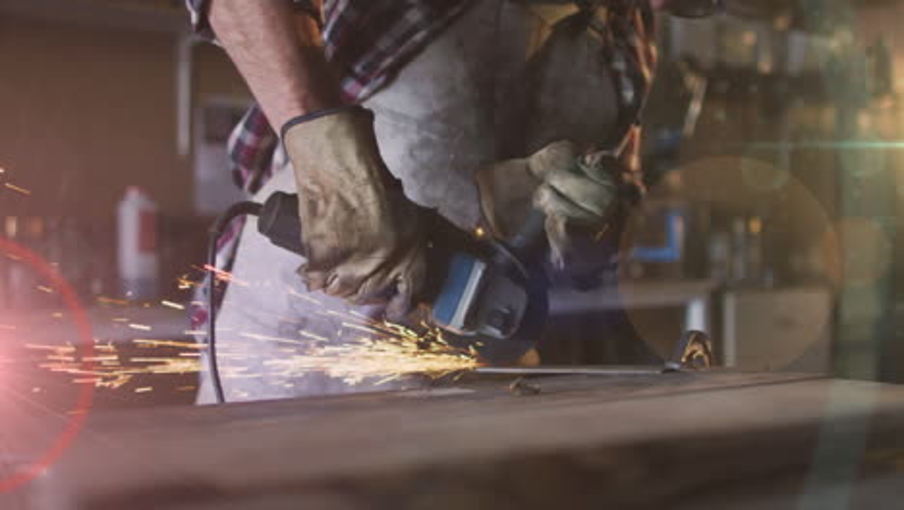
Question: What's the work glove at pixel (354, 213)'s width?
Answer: 0.10 m.

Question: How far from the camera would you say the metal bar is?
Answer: 1.32 m.

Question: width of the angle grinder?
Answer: 0.10 m.

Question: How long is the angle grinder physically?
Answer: 0.30 m.

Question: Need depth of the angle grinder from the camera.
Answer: 1.33 m.

